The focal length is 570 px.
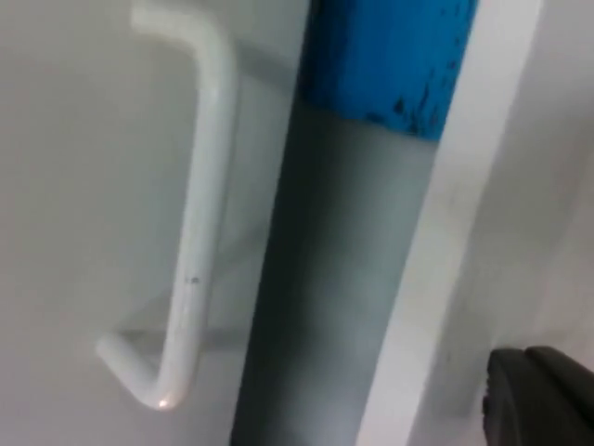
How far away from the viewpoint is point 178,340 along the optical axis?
0.100m

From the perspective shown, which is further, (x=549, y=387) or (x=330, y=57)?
(x=330, y=57)

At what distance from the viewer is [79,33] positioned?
9.7 cm

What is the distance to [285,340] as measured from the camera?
0.231 meters

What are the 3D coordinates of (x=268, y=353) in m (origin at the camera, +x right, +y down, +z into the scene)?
(-0.013, 0.050, 0.240)

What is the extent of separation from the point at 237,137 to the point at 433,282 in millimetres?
52

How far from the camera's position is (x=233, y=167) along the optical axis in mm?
123

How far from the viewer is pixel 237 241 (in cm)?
13.2

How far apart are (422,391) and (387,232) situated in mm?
90

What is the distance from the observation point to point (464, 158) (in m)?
0.095

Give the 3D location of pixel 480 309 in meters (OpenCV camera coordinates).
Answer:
(0.033, 0.014, 0.106)

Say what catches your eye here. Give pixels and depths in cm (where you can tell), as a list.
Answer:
- white handle (191, 233): 9.9 cm
- blue block (389, 56)

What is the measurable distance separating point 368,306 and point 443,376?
0.295 feet

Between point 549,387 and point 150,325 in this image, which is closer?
point 549,387

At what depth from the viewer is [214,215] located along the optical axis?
100 mm

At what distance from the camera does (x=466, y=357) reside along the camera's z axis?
109 mm

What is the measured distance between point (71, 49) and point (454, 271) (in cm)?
7.5

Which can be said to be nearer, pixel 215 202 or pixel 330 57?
pixel 215 202
